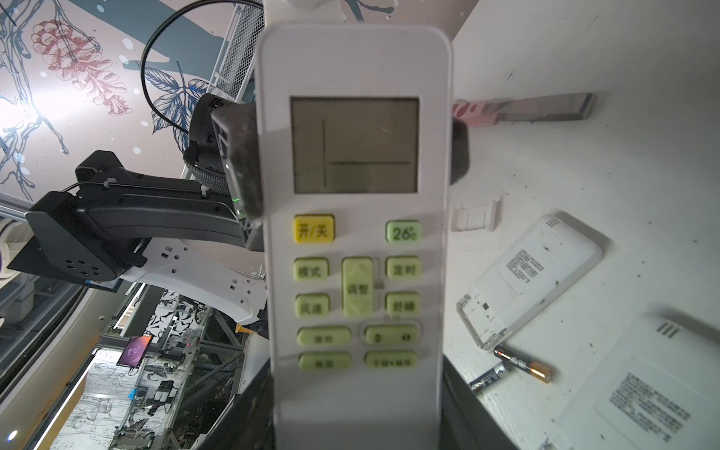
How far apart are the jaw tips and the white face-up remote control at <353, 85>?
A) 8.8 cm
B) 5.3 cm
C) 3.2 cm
A
